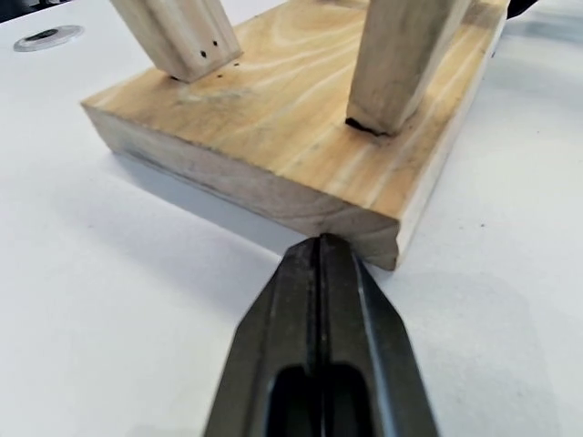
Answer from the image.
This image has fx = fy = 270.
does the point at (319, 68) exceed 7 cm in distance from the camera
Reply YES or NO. YES
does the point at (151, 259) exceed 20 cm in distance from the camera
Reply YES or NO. NO
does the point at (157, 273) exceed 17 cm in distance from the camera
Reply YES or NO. NO
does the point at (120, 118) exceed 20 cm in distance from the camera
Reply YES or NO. NO
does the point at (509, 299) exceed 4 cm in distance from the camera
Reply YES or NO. YES
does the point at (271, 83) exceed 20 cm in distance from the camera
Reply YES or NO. NO
